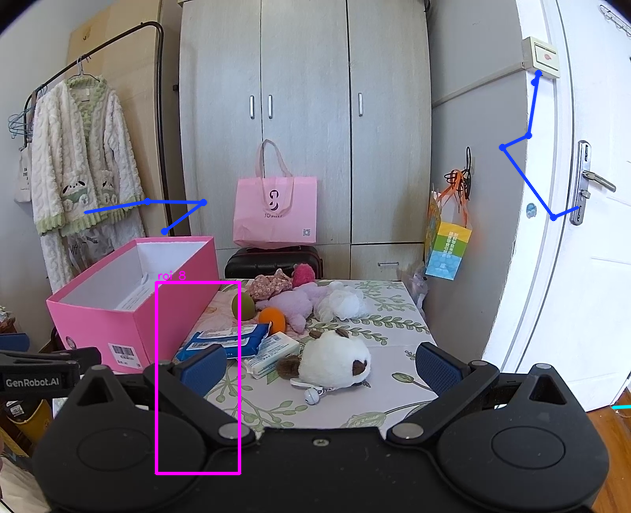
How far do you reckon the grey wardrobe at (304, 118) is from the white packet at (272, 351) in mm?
Approx. 974 millimeters.
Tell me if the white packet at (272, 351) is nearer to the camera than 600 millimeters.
Yes.
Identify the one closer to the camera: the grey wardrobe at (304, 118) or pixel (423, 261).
The grey wardrobe at (304, 118).
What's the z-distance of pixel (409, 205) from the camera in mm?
Approx. 1202 millimeters.
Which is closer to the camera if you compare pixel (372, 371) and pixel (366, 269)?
Pixel (372, 371).
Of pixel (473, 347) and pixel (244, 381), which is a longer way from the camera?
Pixel (473, 347).
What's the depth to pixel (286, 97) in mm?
Approx. 984 millimeters.
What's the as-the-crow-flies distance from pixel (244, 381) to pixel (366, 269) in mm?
Approx. 1036 millimeters.
